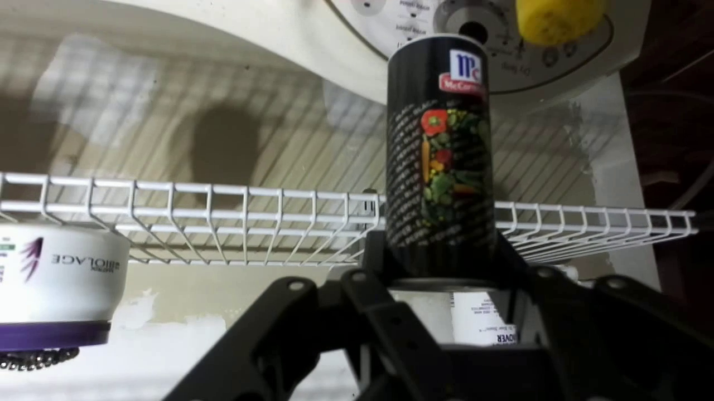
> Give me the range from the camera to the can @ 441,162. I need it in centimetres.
13.8
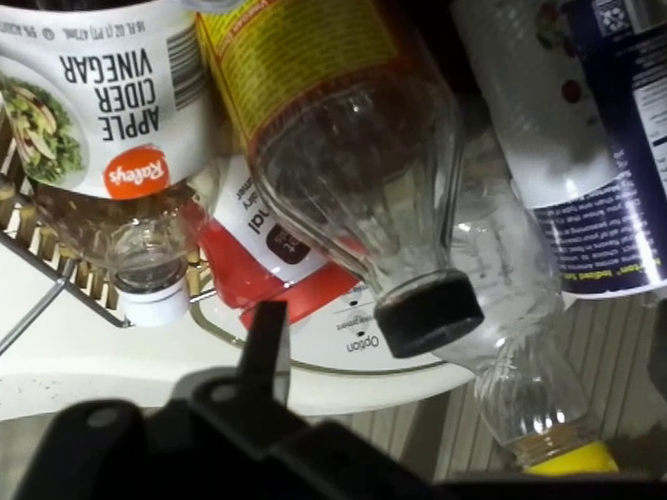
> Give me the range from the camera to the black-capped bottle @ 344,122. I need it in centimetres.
19.7
